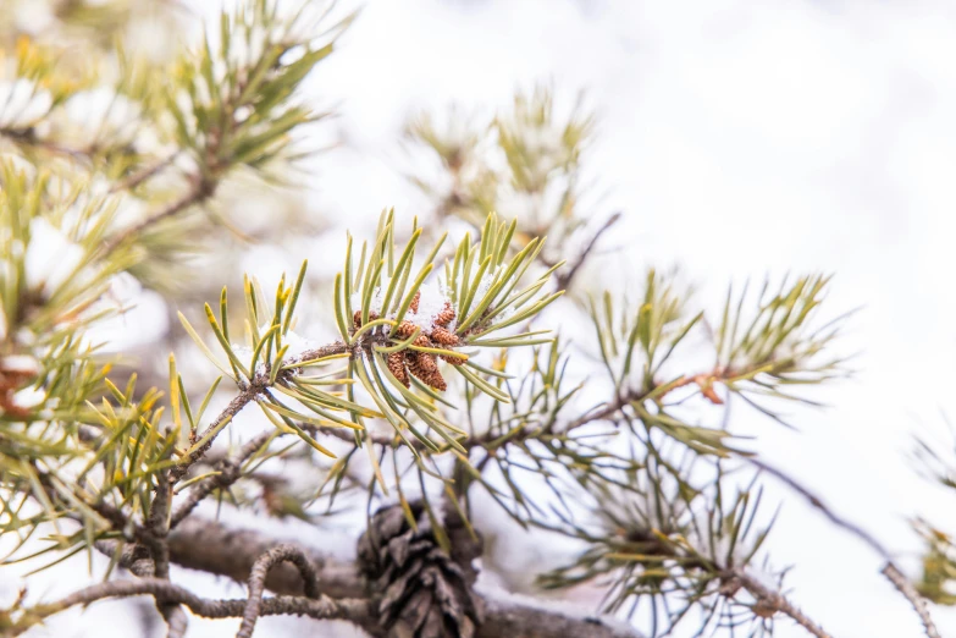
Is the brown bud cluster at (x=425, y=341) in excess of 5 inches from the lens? yes
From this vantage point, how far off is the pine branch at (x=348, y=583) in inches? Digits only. 12
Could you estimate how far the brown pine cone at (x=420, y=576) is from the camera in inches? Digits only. 11
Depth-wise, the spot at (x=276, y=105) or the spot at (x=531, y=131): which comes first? spot at (x=276, y=105)
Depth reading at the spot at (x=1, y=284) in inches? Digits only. 8
